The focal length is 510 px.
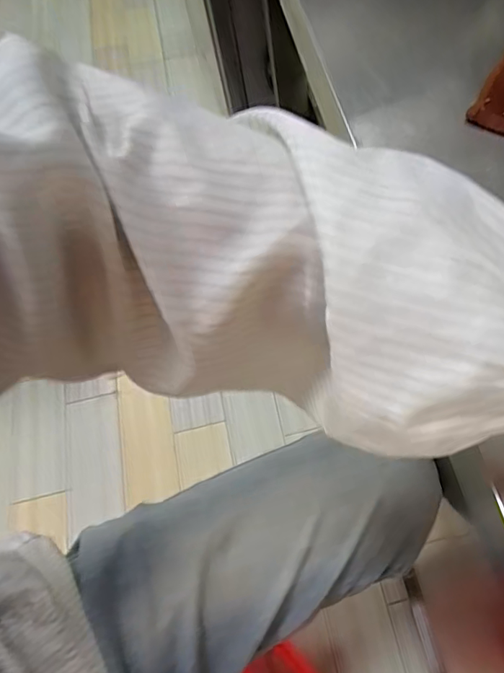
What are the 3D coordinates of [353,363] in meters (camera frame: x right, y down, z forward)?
(0.038, 0.012, 0.177)

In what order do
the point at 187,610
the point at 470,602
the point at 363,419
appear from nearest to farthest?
the point at 363,419, the point at 187,610, the point at 470,602

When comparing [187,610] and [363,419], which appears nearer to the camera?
[363,419]

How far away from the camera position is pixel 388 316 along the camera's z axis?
0.541 ft

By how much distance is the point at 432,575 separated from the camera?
3.054 feet

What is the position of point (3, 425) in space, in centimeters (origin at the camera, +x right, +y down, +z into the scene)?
(-48.3, 19.8, 112.1)

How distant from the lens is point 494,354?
0.155 meters

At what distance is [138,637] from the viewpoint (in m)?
0.395

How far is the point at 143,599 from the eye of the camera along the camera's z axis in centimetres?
40.1

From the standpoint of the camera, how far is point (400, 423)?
6.92 inches

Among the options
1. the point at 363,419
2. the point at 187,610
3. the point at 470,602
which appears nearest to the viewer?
the point at 363,419

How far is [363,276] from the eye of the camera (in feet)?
0.554

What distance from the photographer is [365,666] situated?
872mm

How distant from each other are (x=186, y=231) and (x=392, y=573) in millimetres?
390

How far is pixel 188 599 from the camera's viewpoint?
40.1 cm

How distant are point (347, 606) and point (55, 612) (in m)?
0.697

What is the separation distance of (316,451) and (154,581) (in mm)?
170

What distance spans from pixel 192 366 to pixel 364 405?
0.274 ft

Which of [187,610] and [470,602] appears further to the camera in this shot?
[470,602]

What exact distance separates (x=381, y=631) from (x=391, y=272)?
95.8 centimetres

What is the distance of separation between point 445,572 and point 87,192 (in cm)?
100.3

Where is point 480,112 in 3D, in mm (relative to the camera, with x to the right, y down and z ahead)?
(188, -175, 399)

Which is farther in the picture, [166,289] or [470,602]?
[470,602]
